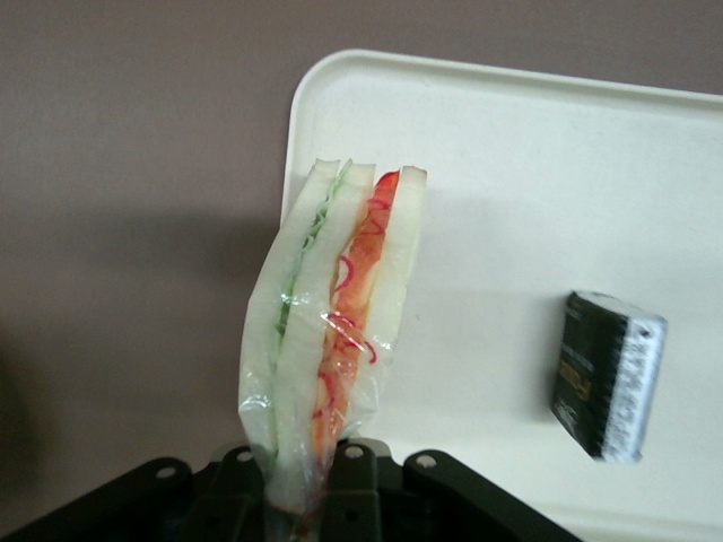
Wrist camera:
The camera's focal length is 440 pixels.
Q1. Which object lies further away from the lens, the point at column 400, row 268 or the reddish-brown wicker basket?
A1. The camera can't see the reddish-brown wicker basket from here.

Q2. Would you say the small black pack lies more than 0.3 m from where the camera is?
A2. nope

